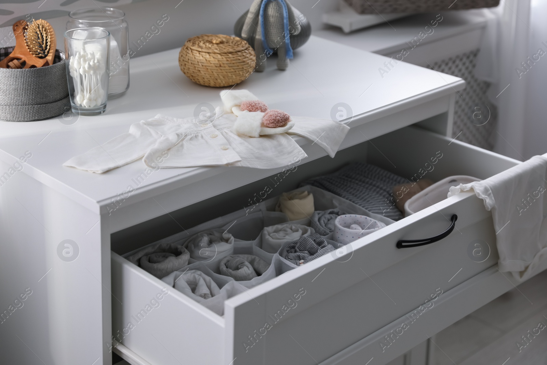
Operator: How far off is the point at [52, 227] from whoever took this picture?
Robot: 1.22 m
Operator: Determine the distance from the woven basket on table at [216, 60] to the empty glass jar at [116, 42].
Robot: 0.17 m
Operator: Pick the farther one: the fabric drawer organizer at [250, 244] or the folded gray striped blanket at [362, 187].
Robot: the folded gray striped blanket
Operator: If I'm looking through this camera, how far away is the woven basket on table at [216, 60]?
Robot: 1.43 m
Operator: Checking: how far is the empty glass jar at [116, 42] from my camera right now?
Robot: 1.42 m
Operator: Distance from the folded gray striped blanket at [362, 187] to the fabric drawer organizer at [250, 244]?
Robot: 0.31 m
Operator: 3 m — is the rolled gray baby clothing at [161, 259] closer than that to the camera?
Robot: yep
Operator: Please report the distance between the lens and the point at [358, 89].
Robot: 1.47 m
